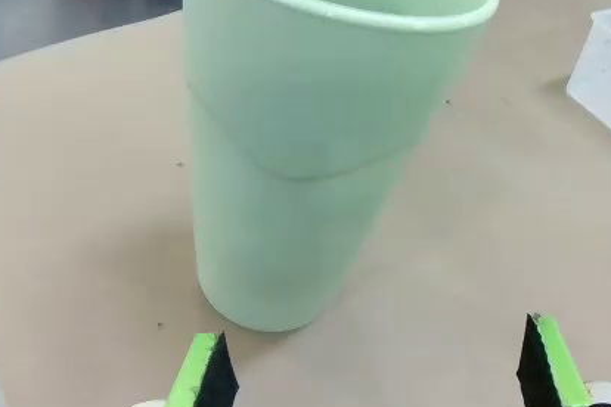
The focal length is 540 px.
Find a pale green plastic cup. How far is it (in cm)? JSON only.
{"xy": [307, 109], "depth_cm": 12.7}
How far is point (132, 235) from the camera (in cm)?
24.8
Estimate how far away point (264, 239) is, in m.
0.171
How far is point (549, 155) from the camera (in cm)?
36.5
